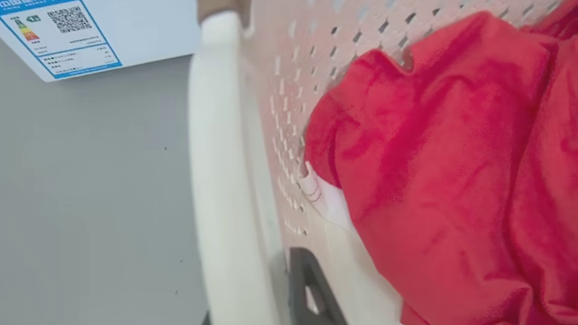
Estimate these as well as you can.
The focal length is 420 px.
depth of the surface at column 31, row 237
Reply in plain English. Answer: The camera is 31.7 cm from the surface at column 31, row 237.
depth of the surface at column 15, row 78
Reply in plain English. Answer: The camera is 34.6 cm from the surface at column 15, row 78.
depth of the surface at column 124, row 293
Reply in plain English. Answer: The camera is 28.6 cm from the surface at column 124, row 293.
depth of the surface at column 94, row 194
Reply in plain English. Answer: The camera is 31.0 cm from the surface at column 94, row 194.
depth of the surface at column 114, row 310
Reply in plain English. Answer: The camera is 29.3 cm from the surface at column 114, row 310.
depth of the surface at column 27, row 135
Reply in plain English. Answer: The camera is 33.5 cm from the surface at column 27, row 135.
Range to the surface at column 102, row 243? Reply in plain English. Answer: Roughly 29.8 cm from the viewpoint.
